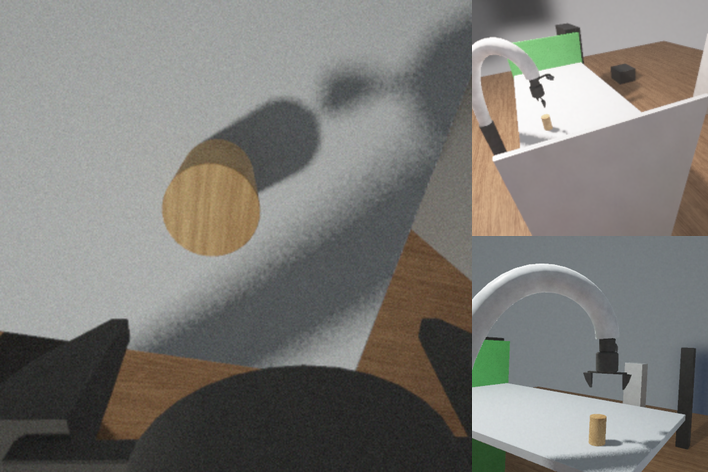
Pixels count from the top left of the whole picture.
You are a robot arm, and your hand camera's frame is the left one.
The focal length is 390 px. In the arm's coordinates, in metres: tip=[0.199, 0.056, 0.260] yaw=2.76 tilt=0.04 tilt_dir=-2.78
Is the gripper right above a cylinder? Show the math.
Cylinder: pixel (213, 199)
Going straight down, the gripper lands at: (252, 188)
Error right in the picture: about -0.025 m
Error up in the picture: about 0.017 m (as if seen from straight overhead; perspective puts the point's pixel below the landing spot)
Picture right, in the arm's axes = (cos(yaw), sin(yaw)) = (cos(2.76), sin(2.76)) = (-0.928, 0.372)
Picture up, in the arm's axes = (-sin(yaw), cos(yaw)) = (-0.372, -0.928)
Move = error right * picture right + error up * picture up = -0.025 * (-0.928, 0.372) + 0.017 * (-0.372, -0.928) = (0.017, -0.025) m
Goal = tip + move = (0.199, 0.056) + (0.017, -0.025) = (0.216, 0.031) m
Length of the move = sqrt(0.017^2 + (-0.025)^2) = 0.030 m
Lined up (within 0.02 m)? 0.030 >= 0.02, so no
